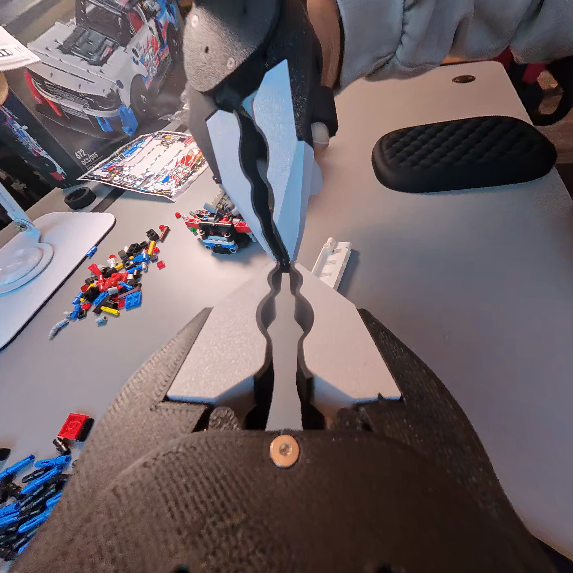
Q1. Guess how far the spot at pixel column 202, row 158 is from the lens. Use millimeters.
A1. 410 mm

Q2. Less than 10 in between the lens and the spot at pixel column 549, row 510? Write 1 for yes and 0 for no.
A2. 1

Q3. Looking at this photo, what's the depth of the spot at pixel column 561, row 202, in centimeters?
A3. 23.8 cm

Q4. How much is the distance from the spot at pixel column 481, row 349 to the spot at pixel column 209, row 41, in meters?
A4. 0.268 m

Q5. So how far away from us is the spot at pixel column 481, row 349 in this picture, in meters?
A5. 0.175 m

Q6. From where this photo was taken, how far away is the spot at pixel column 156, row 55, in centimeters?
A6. 48.4 cm

